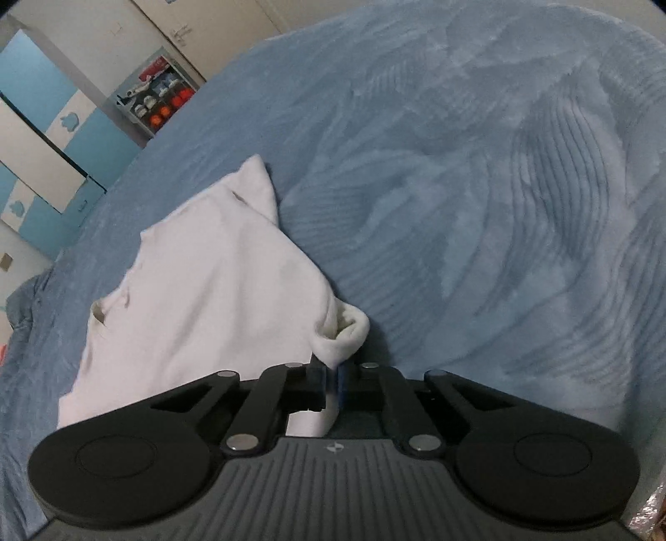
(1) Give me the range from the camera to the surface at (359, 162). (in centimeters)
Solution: Approximately 24.8 centimeters.
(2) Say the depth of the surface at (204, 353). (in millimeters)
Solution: Maybe 207 millimeters.
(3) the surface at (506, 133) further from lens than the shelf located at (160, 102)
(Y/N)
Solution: N.
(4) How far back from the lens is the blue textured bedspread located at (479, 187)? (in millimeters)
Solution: The depth is 175 millimeters.
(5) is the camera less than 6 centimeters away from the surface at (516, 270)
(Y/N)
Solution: N.
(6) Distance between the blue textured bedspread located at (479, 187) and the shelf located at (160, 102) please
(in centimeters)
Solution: Approximately 250.7 centimeters.
